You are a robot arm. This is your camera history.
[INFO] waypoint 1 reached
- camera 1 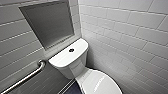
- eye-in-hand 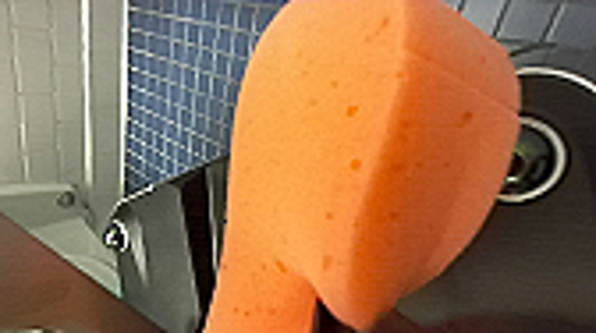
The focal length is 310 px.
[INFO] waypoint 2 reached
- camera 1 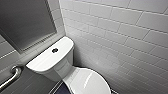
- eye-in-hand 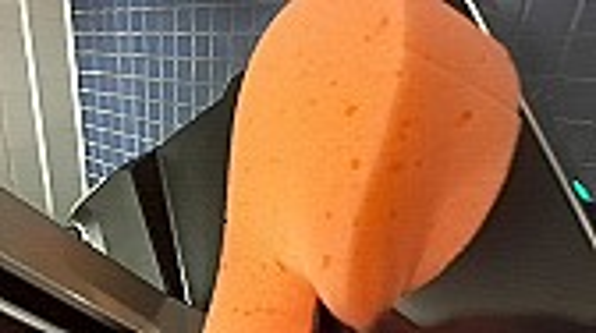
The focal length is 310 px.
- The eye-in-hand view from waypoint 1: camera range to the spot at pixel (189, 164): 83.9 cm
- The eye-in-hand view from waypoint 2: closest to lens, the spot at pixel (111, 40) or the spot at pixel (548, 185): The spot at pixel (548, 185)
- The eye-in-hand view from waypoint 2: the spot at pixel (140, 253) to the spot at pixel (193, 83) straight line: 41.0 cm
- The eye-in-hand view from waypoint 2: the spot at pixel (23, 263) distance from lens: 17.8 cm
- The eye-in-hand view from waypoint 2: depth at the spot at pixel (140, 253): 42.8 cm
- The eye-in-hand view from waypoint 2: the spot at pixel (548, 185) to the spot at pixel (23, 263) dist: 31.3 cm
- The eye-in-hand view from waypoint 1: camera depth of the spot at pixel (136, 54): 89.1 cm
